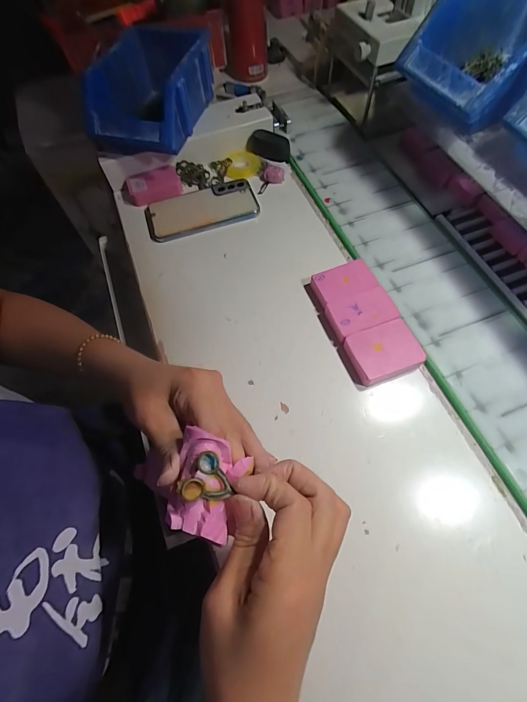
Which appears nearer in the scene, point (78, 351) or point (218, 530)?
point (218, 530)

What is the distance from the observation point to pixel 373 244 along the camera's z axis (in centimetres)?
42.5

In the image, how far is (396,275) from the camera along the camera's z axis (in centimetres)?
40.3

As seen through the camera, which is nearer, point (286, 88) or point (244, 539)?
point (244, 539)

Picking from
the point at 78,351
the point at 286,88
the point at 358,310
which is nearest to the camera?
the point at 78,351

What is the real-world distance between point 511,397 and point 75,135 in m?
0.851

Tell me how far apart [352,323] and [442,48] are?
312mm

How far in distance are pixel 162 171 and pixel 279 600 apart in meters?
0.528

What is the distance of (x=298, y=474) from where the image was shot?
8.21 inches

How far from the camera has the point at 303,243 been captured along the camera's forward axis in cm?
44.2

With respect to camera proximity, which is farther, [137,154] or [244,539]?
[137,154]

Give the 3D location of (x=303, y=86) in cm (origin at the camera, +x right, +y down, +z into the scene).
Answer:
(7.5, -49.9, 63.5)

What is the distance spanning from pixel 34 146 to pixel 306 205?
614 mm

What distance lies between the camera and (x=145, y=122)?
17.20 inches

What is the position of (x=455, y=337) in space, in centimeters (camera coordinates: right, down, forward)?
(20.6, -1.5, 36.2)

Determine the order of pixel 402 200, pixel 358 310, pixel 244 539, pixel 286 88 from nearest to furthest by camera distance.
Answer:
pixel 244 539
pixel 358 310
pixel 402 200
pixel 286 88

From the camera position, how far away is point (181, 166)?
498 mm

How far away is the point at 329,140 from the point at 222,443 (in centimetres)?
50.1

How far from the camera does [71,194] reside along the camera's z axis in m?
0.717

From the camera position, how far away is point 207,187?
1.623ft

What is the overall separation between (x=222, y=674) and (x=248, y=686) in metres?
0.013

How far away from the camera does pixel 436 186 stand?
0.472m

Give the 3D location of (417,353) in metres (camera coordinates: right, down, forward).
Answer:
(0.157, 0.003, 0.344)
